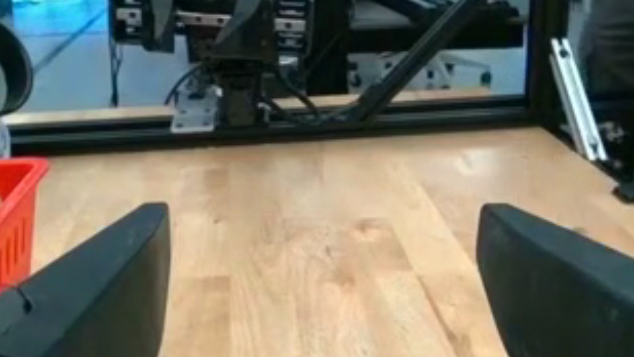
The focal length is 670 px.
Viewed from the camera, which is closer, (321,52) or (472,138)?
(472,138)

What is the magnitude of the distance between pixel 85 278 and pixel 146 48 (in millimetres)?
538

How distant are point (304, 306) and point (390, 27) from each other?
2.526 feet

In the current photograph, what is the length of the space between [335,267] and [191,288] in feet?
0.37

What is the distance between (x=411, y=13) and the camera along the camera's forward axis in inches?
45.17

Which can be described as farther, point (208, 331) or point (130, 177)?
point (130, 177)

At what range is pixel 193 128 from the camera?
31.22 inches

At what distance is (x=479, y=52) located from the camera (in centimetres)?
112.0

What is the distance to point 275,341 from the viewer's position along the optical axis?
1.479 ft

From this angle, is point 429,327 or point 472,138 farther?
point 472,138

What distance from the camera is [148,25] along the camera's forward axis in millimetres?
571

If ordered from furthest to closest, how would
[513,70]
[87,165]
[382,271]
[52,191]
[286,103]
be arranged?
[513,70], [286,103], [87,165], [52,191], [382,271]

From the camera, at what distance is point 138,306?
0.09 metres

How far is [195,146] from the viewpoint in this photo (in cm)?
79.1

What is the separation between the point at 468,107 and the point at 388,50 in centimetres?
36.5

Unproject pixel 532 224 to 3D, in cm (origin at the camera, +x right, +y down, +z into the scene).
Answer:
(3.0, 0.6, 9.8)

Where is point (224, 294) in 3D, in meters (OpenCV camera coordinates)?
(-0.070, 0.086, 0.503)

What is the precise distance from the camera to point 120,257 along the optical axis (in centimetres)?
8.3

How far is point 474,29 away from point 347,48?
0.766 feet

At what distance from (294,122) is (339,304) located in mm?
355

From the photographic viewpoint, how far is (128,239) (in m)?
0.09

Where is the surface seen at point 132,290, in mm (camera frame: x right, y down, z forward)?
(-24, 14, 84)

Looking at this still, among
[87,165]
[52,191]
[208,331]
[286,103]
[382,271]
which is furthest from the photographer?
[286,103]
